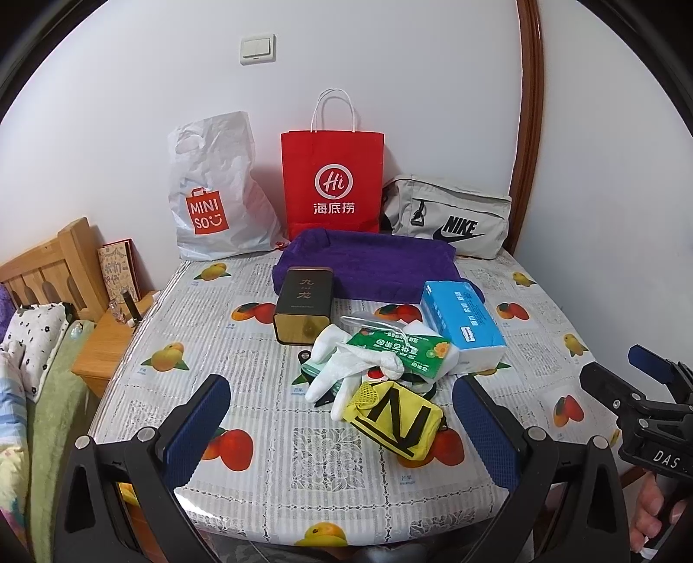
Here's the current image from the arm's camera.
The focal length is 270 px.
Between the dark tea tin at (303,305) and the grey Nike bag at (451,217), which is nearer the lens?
Should be the dark tea tin.
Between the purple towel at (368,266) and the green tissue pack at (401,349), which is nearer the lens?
Should be the green tissue pack.
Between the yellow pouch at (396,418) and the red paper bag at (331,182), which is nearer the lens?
Should be the yellow pouch.
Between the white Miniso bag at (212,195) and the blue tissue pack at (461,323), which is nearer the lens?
Should be the blue tissue pack.
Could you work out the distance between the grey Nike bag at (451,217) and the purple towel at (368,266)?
About 245 mm apart.
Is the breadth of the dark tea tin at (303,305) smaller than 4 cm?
No
